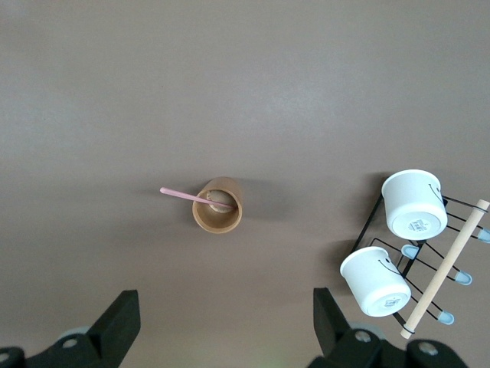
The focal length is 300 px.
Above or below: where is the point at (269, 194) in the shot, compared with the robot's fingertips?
above
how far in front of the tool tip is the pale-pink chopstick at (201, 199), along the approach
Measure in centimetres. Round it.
33 cm
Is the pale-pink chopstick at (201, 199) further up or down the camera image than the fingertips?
up
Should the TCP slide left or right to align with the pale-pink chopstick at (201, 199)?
left
